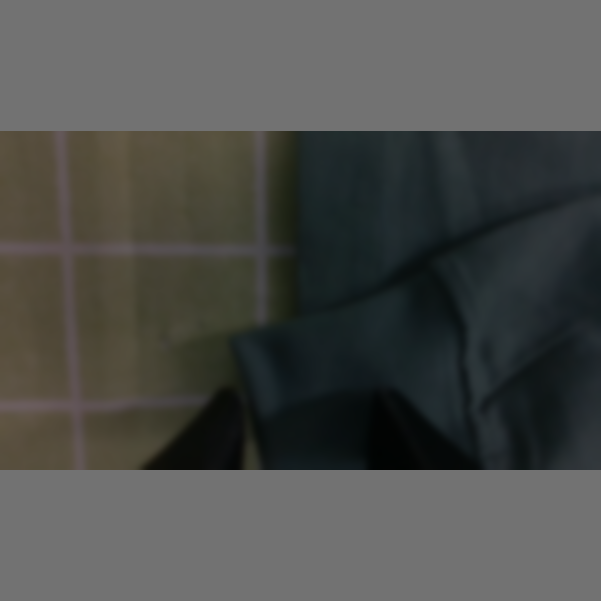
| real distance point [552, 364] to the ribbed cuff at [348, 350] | 2.3 inches |
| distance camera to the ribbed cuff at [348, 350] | 4.8 inches |
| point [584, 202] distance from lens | 5.0 inches |
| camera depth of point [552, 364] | 5.1 inches |
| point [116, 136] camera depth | 4.4 inches |
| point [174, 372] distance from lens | 4.7 inches |
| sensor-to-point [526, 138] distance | 4.9 inches |
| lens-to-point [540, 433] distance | 5.0 inches |
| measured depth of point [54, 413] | 4.6 inches |
